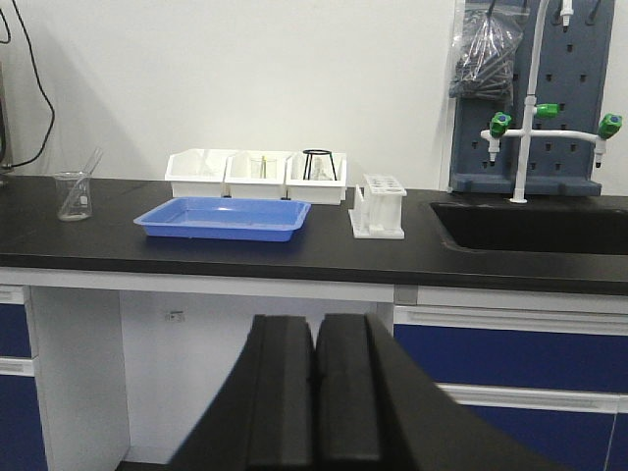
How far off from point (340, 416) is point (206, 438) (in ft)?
0.073

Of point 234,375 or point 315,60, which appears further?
point 315,60

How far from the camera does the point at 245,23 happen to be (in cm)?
142.0

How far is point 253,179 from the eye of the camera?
4.065 feet

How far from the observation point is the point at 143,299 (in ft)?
4.140

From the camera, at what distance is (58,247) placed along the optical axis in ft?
2.892

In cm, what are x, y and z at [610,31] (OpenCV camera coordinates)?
(79.0, -50.7, 130.9)

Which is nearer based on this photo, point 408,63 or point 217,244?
point 217,244

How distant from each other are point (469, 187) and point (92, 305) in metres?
1.013

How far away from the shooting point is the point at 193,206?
3.787 ft

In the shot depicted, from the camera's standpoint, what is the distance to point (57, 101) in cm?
153.5

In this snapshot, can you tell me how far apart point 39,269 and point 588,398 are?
96.0cm

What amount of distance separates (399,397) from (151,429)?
4.797 ft

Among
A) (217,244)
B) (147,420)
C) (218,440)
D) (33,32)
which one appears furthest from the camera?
(33,32)

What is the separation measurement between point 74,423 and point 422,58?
1.278 metres

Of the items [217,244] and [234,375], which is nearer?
[234,375]

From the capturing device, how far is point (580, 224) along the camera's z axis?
49.50 inches

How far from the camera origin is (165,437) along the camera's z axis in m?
1.359

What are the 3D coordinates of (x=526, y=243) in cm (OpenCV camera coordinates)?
(55.4, 5.9, 128.3)

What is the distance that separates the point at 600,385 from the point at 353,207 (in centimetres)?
62.8

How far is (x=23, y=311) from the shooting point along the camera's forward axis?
895mm

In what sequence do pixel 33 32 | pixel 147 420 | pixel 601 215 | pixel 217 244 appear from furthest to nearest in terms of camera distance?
pixel 33 32 > pixel 147 420 > pixel 601 215 > pixel 217 244

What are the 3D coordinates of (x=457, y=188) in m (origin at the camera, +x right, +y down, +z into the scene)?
(0.403, -0.091, 1.373)
